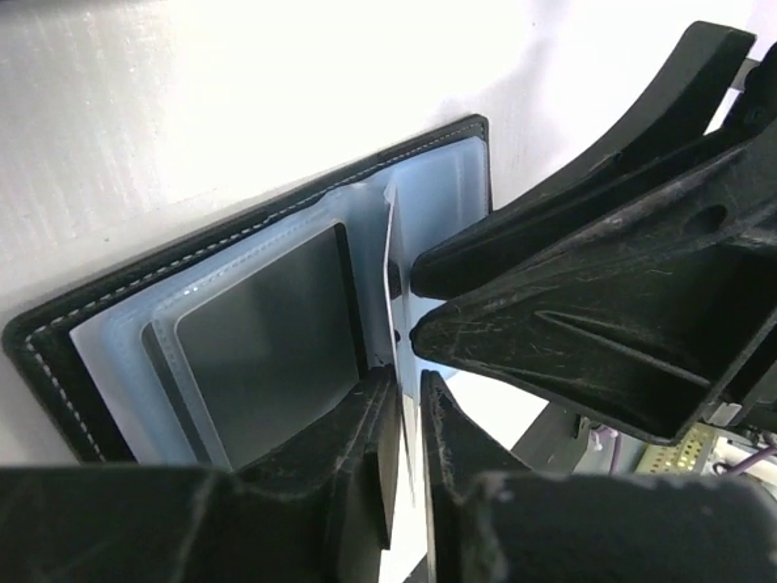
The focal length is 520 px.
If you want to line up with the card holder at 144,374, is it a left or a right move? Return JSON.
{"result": "left"}
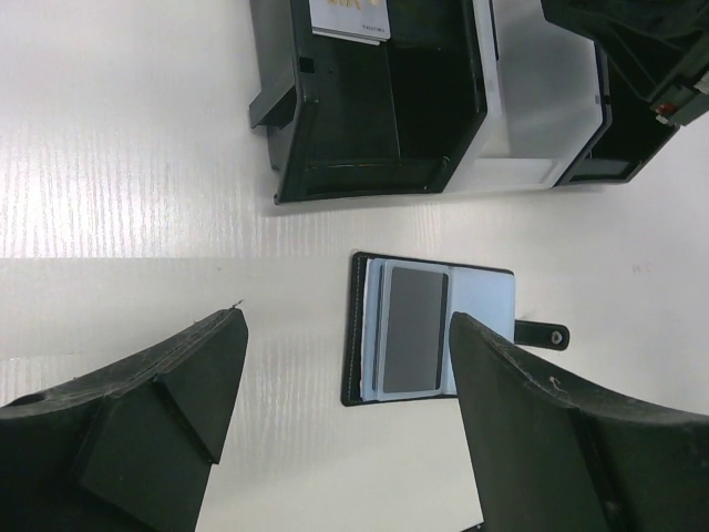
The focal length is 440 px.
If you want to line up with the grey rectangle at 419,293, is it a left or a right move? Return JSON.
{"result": "right"}
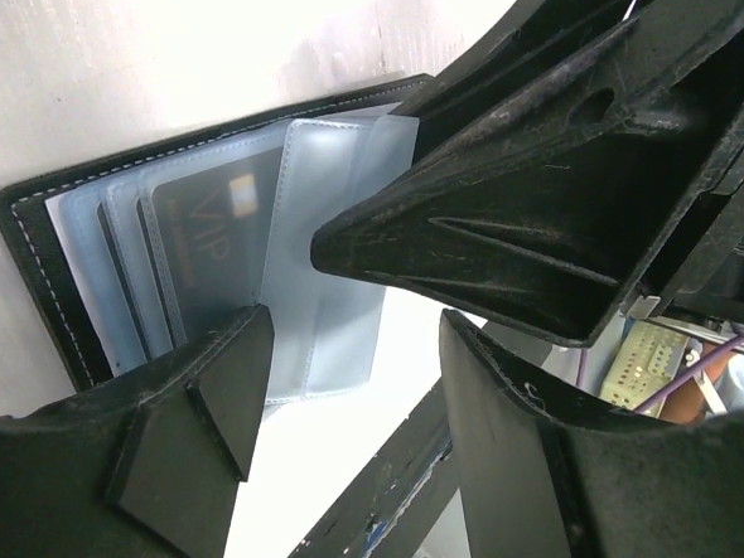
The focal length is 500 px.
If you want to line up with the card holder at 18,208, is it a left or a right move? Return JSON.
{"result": "left"}
